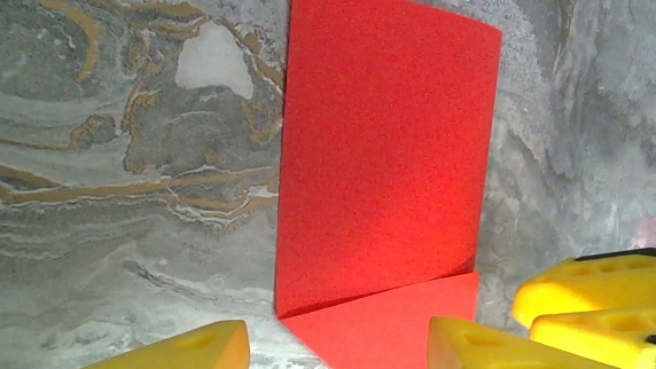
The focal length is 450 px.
the red paper at (390, 86) forward offset from the jaw tips along the gripper's axis: 3 inches
the red paper at (390, 86) left-right relation to gripper: right
